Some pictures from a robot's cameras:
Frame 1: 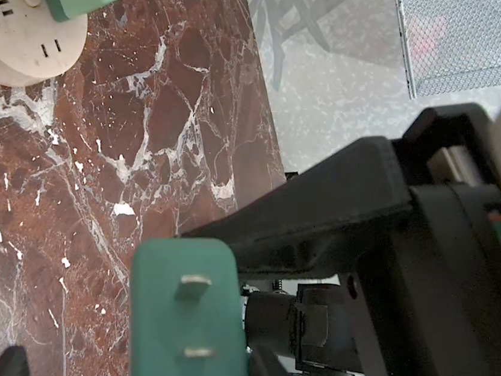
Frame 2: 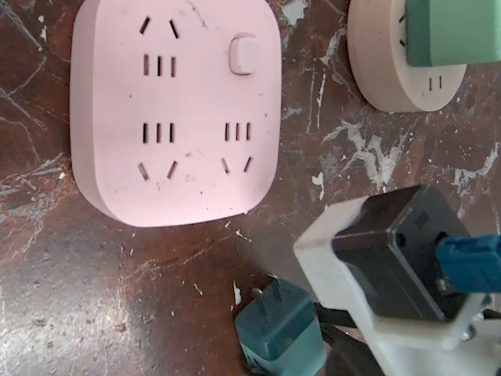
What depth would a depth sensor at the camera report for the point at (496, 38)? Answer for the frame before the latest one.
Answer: Around 59.0 cm.
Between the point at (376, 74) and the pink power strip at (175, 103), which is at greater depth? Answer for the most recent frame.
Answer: I think the point at (376, 74).
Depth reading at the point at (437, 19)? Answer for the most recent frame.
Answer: 25.9 cm from the camera.
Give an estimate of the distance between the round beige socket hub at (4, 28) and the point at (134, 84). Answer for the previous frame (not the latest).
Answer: That's roughly 16.3 cm.
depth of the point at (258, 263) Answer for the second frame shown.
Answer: Looks like 25.3 cm.
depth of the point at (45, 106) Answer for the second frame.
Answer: Maybe 15.1 cm.
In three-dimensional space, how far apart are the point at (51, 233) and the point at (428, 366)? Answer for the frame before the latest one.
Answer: About 23.1 cm apart.
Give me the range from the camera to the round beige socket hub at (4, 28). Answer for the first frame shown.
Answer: Somewhere near 20.2 cm.
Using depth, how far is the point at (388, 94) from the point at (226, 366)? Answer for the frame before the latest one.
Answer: Best guess: 64.6 cm.
